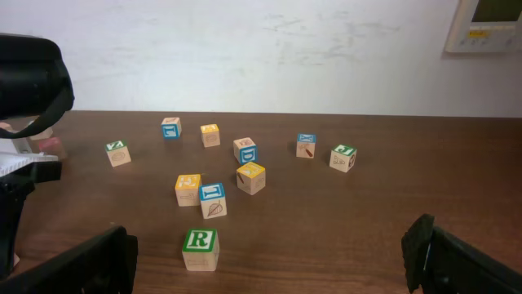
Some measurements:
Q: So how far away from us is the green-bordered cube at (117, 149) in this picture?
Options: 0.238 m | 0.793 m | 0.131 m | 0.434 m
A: 0.434 m
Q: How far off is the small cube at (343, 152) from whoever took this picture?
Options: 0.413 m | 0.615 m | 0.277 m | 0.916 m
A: 0.413 m
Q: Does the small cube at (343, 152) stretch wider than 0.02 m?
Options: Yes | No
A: Yes
